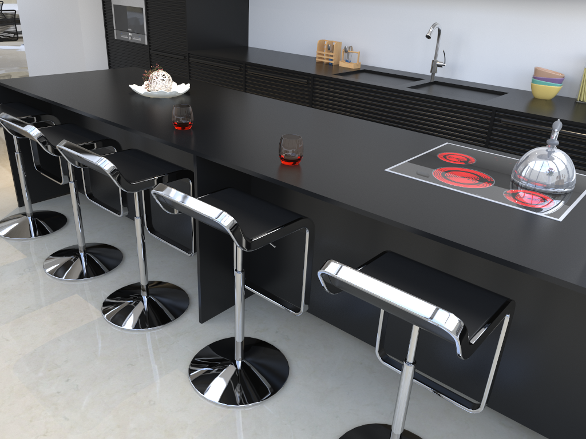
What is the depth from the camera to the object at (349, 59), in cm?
437.6
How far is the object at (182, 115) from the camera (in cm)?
233.2
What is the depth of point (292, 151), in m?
1.909
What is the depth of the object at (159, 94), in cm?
302.0
